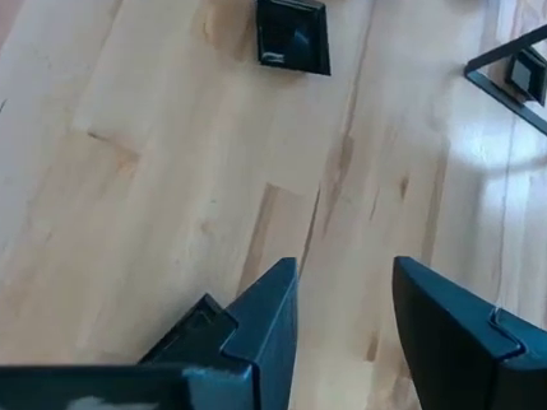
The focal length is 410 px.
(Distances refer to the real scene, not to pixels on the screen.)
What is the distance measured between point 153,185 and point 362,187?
16.8 centimetres

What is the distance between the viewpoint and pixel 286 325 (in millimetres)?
82

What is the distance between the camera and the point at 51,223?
9.98 inches

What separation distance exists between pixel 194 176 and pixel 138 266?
0.228ft

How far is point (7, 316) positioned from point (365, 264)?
244mm

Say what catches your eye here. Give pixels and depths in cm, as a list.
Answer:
- small square plate (290,32): 32.6 cm

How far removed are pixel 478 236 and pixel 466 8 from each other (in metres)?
0.249

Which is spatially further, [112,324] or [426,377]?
[112,324]

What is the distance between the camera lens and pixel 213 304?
0.274 meters

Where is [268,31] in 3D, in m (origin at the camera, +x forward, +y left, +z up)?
(0.319, 0.003, 0.132)

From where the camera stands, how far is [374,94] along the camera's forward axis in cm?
36.6

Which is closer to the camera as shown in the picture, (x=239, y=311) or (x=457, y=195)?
(x=239, y=311)

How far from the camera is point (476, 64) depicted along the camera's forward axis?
0.410 m

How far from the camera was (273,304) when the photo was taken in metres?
0.077

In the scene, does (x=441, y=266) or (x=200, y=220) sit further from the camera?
(x=441, y=266)

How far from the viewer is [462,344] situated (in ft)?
0.214

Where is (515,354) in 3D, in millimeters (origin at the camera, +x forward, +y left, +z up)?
(56, -35, -22)

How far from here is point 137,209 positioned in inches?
10.78
